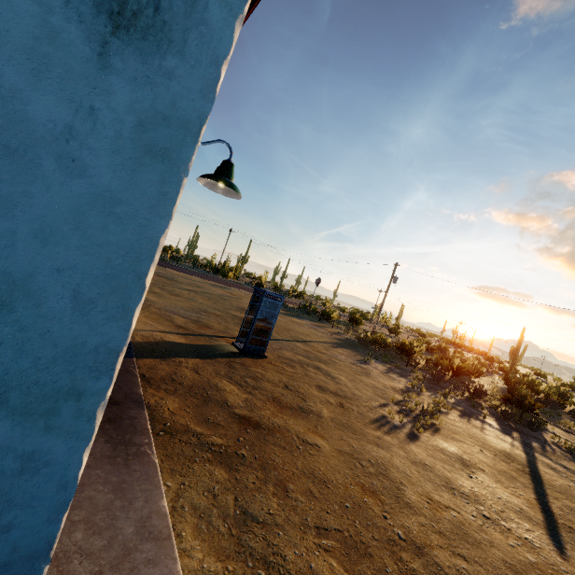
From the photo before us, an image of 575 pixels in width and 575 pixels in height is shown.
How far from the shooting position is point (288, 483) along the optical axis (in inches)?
204

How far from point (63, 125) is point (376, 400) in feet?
42.1

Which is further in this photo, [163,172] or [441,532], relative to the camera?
[441,532]

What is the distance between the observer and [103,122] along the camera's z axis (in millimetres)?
1460

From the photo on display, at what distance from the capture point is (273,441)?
6.36 metres

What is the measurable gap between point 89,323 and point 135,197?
71 cm

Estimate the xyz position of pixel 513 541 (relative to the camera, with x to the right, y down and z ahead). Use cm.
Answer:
(440, 494, 579)

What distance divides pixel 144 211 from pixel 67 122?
49cm

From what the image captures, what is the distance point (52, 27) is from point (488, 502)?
10195mm

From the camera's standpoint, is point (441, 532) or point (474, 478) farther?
point (474, 478)

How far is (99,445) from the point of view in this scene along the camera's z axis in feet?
15.0

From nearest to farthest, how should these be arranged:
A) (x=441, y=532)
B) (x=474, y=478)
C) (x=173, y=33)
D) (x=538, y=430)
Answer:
(x=173, y=33)
(x=441, y=532)
(x=474, y=478)
(x=538, y=430)

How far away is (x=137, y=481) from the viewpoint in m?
4.16

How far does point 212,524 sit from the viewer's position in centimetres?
398

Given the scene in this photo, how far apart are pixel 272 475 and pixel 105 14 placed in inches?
237

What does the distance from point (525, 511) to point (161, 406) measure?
8898 millimetres

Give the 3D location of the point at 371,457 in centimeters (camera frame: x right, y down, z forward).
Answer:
(200, 407, 715)

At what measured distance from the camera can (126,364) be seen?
759 cm

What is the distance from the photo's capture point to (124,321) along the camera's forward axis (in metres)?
1.67

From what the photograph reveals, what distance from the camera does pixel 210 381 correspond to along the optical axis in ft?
27.4

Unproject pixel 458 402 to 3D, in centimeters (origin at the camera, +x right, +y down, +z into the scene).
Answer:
(986, 664, 1712)

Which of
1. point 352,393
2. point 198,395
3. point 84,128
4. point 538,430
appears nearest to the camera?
point 84,128
